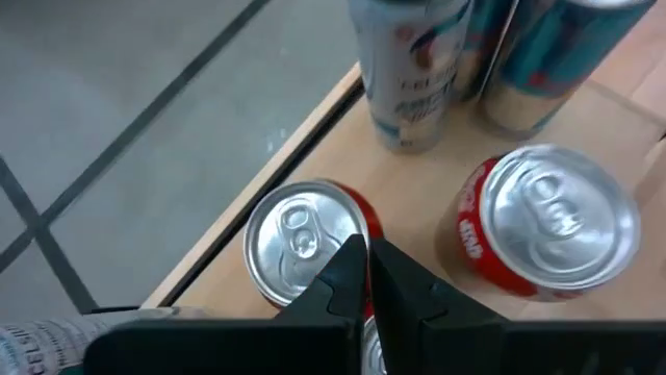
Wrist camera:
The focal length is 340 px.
how much deeper in the frame is the spot at column 63, row 124 than the spot at column 190, row 233
It's 25 centimeters farther away.
Need depth of the spot at column 105, row 128 from the camera.
146 centimeters.
Is it the spot at column 589, row 354 or the spot at column 489, row 98 that's farther from the camera?
That's the spot at column 489, row 98.
Depth check: is the spot at column 201, row 290 in front of the spot at column 101, row 159 from the camera's point of view?
yes
